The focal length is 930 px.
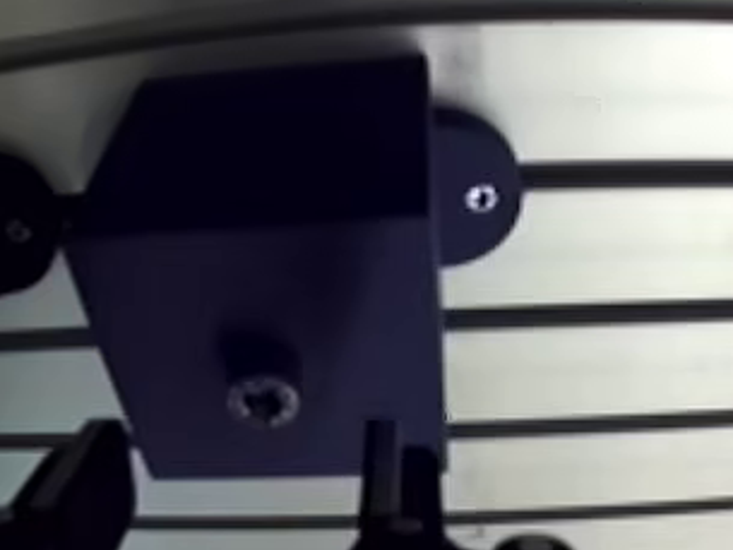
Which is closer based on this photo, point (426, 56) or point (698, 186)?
point (426, 56)

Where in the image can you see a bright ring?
[263,399]

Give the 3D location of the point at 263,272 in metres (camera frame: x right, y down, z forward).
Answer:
(-0.020, -0.001, 0.181)

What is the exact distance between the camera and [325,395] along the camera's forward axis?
0.659 feet

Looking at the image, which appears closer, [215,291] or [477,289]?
[215,291]

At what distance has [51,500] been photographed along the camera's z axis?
0.460ft

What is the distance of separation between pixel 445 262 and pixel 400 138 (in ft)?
0.198

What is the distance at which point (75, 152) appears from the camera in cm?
24.7

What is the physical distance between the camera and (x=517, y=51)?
0.222 meters

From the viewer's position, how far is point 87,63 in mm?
230

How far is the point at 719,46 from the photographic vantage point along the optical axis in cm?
21.6

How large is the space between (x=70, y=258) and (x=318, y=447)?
0.238ft

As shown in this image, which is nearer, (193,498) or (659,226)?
(659,226)

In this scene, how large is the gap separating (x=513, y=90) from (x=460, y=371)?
0.100 meters

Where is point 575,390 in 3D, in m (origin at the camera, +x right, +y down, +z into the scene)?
(0.068, 0.037, 0.294)

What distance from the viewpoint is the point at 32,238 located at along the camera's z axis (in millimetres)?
253

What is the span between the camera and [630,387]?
0.292 m

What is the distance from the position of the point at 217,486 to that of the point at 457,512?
0.091 metres
